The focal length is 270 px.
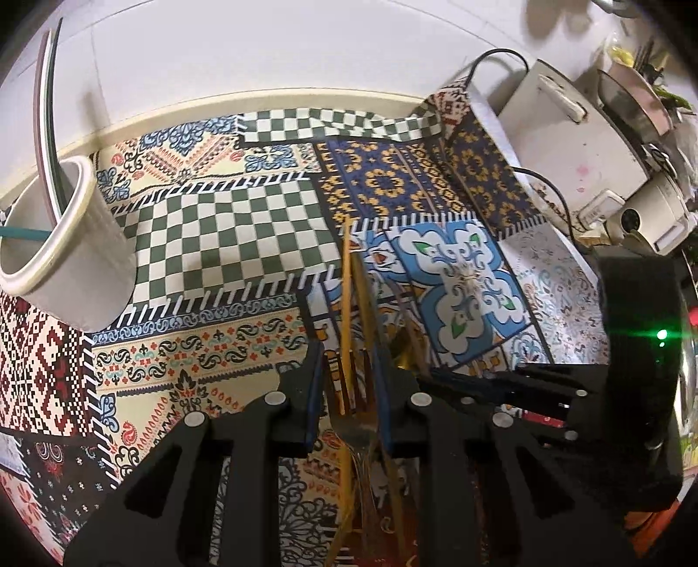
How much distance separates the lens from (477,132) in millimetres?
217

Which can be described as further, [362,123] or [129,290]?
[362,123]

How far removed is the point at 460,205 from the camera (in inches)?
11.07

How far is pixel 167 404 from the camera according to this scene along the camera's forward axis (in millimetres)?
128

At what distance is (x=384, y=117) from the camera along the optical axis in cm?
30.7

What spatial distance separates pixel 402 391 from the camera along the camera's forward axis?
3.36 inches

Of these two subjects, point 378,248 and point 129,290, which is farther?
point 378,248

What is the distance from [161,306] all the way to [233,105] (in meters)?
0.215

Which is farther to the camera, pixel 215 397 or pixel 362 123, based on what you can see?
pixel 362 123

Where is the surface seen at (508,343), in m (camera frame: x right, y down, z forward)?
(0.147, 0.058, 0.213)

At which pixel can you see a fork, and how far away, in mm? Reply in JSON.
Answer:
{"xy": [354, 421], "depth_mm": 150}

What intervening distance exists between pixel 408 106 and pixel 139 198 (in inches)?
13.34

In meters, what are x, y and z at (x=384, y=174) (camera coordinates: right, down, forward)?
(0.038, -0.114, 0.269)

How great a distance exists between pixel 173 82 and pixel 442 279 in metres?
0.329

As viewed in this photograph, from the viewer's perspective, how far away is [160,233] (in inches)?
6.93

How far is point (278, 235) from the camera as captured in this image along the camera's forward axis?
0.200m

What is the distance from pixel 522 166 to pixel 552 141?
0.061 m

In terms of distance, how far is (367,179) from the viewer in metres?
0.257

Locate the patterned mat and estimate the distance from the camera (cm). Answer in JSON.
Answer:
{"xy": [227, 236], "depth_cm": 19.0}
